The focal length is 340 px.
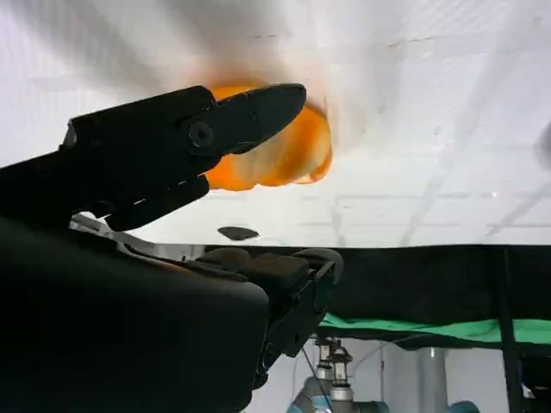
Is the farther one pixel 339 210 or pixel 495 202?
pixel 339 210

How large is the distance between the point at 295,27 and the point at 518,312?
30.51 inches

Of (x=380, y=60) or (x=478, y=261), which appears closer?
(x=380, y=60)

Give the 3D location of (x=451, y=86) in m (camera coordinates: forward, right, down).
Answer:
(0.168, 0.088, -0.062)

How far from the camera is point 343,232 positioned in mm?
446

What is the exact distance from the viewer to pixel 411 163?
9.72 inches

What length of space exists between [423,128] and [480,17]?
7.9 centimetres

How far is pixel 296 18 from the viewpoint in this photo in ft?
0.448

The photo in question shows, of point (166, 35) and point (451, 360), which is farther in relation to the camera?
point (451, 360)

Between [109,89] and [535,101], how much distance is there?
0.761 feet

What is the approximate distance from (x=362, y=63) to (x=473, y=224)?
11.33 inches

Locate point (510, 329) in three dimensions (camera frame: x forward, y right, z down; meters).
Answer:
(0.661, 0.466, 0.237)

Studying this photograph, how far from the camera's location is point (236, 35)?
0.486ft

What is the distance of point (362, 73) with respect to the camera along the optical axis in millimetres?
163

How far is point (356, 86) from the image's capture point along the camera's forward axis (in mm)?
173

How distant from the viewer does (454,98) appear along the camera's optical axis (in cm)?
17.6

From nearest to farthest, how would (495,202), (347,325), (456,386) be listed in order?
(495,202) → (347,325) → (456,386)

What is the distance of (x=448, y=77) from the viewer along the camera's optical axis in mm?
162

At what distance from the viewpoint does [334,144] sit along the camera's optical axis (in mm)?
230

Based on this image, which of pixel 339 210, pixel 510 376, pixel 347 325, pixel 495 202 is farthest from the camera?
pixel 347 325

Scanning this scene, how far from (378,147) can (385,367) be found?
1.657 metres

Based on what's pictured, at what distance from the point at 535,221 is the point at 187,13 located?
0.382 m

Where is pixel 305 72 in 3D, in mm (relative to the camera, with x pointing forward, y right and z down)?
(167, 14, -68)
